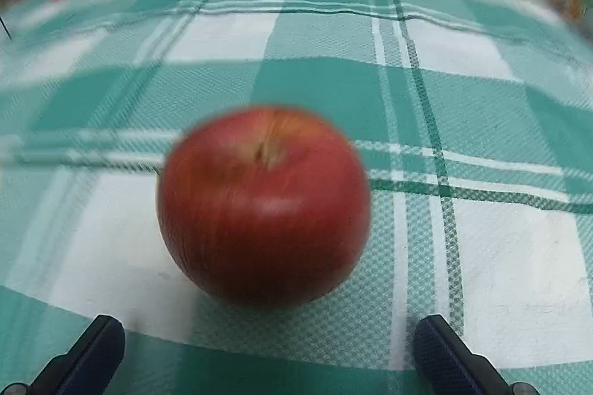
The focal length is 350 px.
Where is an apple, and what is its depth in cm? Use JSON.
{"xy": [264, 206], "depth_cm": 8.2}
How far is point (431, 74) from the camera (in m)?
0.188
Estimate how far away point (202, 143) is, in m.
0.094
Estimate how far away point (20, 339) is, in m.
0.122
